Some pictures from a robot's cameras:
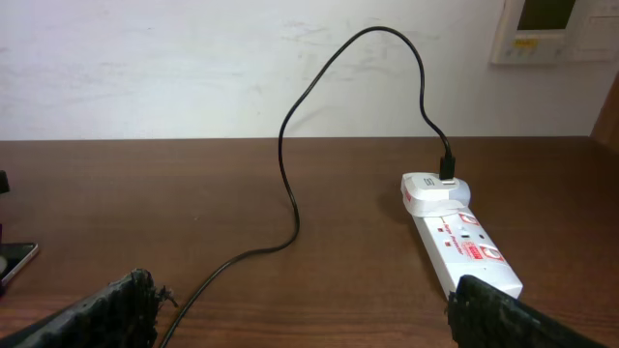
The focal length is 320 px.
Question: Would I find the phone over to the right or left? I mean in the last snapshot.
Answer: Left.

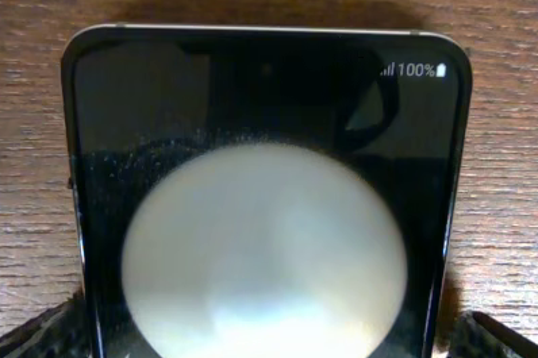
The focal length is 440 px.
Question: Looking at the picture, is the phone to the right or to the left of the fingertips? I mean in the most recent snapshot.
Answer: Left.

